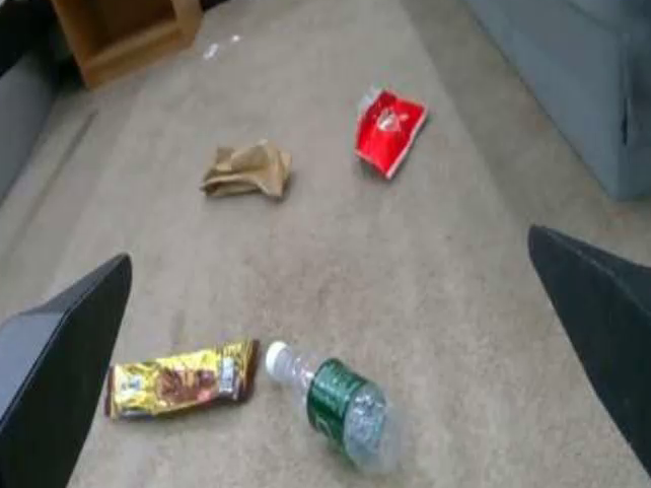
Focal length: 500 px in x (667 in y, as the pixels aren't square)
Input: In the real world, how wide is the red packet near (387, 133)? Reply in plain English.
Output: Just about 9.5 cm.
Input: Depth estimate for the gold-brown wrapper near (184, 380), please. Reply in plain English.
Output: Depth: 63.3 cm.
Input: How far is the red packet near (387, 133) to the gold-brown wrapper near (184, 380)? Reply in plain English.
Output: About 43.8 cm apart.
